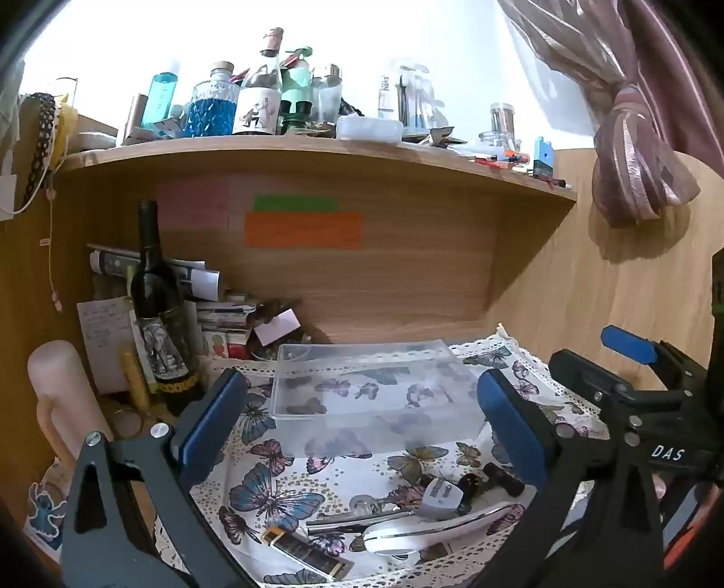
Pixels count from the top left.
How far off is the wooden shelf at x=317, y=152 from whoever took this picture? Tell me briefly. Somewhere near 24.8 cm.
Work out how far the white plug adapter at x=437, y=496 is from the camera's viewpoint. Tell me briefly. Close to 21.1 cm.
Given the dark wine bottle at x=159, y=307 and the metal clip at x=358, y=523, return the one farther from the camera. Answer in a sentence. The dark wine bottle is more distant.
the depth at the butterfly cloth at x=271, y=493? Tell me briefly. Estimated at 22.5 cm.
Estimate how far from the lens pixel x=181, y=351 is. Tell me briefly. 29.4 cm or so.
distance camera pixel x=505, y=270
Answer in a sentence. I'd estimate 55.1 cm.
